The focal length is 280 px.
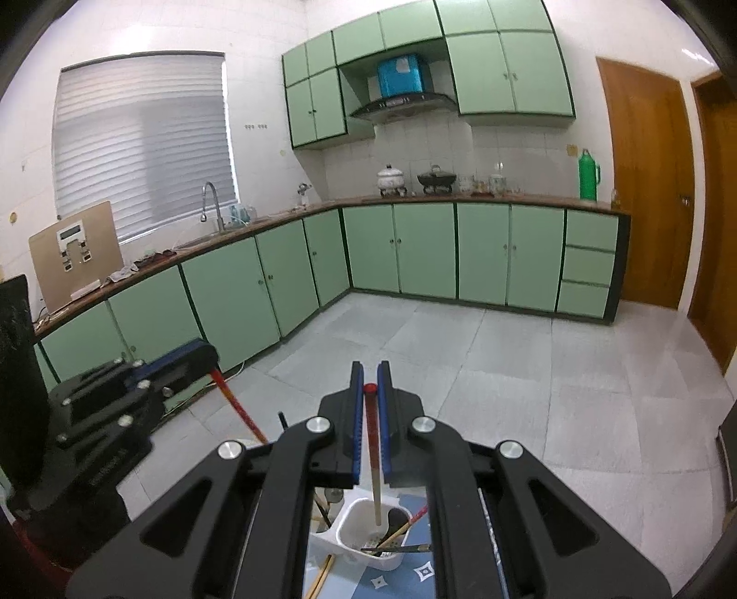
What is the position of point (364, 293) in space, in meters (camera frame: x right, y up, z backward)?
(-0.049, 0.070, -2.420)

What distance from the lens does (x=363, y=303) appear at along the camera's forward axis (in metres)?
2.246

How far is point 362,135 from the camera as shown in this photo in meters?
2.134

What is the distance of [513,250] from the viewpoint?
161.4cm

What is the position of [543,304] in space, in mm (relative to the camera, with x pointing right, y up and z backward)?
(1161, -19, -1637)

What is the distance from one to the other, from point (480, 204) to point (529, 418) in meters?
1.266

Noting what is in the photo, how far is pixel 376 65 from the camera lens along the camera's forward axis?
1.720 metres

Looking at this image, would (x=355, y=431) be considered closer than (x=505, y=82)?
Yes

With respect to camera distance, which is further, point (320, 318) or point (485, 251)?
point (320, 318)

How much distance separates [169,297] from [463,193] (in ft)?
6.196

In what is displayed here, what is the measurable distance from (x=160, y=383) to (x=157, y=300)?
4.399 feet

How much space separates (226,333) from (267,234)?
0.635 meters

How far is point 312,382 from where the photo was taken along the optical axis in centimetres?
142.6

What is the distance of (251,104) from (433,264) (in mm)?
2010

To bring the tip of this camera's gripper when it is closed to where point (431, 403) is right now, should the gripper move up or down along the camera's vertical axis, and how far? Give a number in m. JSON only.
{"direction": "down", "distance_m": 0.423}

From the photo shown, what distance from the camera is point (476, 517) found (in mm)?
44

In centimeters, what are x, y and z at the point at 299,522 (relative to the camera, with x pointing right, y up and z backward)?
(-1.6, -4.9, -4.7)

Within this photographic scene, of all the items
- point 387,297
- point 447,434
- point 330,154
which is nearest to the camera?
point 447,434

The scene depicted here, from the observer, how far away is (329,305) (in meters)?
2.281

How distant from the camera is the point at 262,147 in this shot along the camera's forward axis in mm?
2016

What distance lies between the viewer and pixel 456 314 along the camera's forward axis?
1.887m

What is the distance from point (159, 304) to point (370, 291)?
1.680 m

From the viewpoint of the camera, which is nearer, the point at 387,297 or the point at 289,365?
the point at 289,365

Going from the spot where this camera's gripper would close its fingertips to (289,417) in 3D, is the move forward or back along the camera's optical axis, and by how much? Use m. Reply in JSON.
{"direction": "forward", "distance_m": 1.075}

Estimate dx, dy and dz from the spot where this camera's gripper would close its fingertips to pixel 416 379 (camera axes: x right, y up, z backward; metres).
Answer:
(0.230, -0.354, -1.229)

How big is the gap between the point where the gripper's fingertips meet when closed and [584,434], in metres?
1.238

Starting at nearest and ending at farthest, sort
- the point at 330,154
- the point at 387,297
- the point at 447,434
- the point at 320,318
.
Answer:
the point at 447,434 < the point at 320,318 < the point at 387,297 < the point at 330,154
